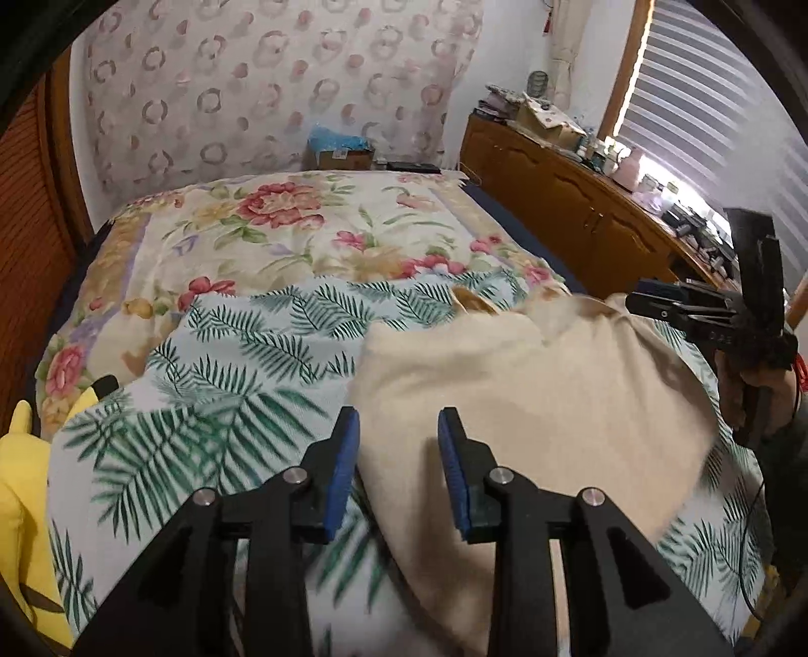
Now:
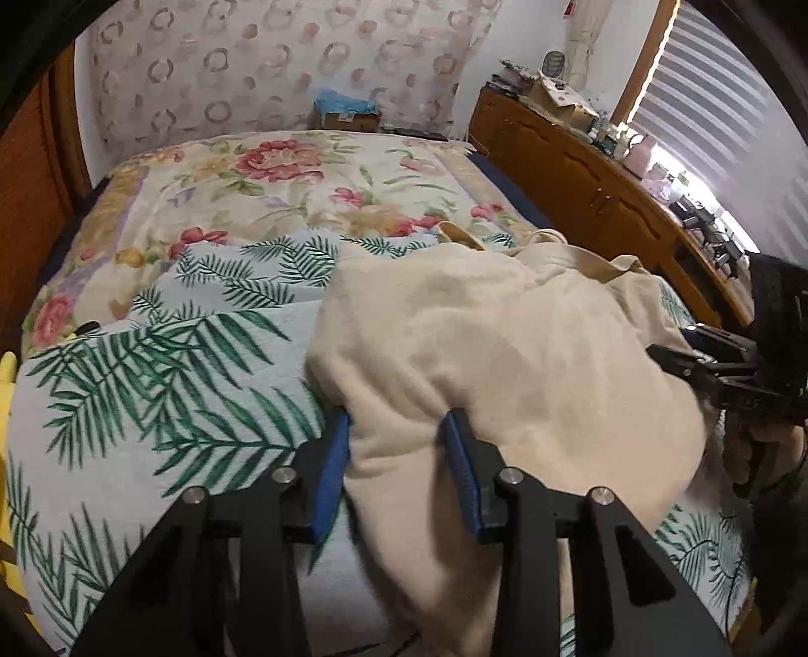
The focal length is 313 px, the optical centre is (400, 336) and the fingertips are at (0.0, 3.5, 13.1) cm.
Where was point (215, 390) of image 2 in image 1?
[266, 466]
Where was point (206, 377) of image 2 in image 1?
[257, 455]
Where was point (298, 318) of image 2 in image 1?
[334, 394]
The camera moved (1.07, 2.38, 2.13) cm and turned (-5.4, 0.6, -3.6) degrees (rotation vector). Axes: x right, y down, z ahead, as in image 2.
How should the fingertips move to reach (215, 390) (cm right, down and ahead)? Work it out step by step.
In image 1: (266, 466)
Lens distortion: too large to triangulate
Depth by eye ≈ 12.2 cm
Right of the camera ≈ -8.4 cm
Down from the camera ≈ 2.4 cm
Offset = (right, down, depth) - fingertips = (-8.4, 2.4, 12.2) - (0.0, 3.5, 13.1) = (-8.4, -1.1, -0.9) cm
If I closed now, would that point be between the fingertips? no
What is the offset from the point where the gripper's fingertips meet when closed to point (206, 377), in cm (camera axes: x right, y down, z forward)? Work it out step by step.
In image 1: (257, 455)
Lens distortion: too large to triangulate
Depth by eye ≈ 12.3 cm
Right of the camera ≈ -8.9 cm
Down from the camera ≈ 1.9 cm
Offset = (right, down, depth) - fingertips = (-8.9, 1.9, 12.3) - (0.0, 3.5, 13.1) = (-8.9, -1.6, -0.8) cm
If I closed now, would that point be between the fingertips? no
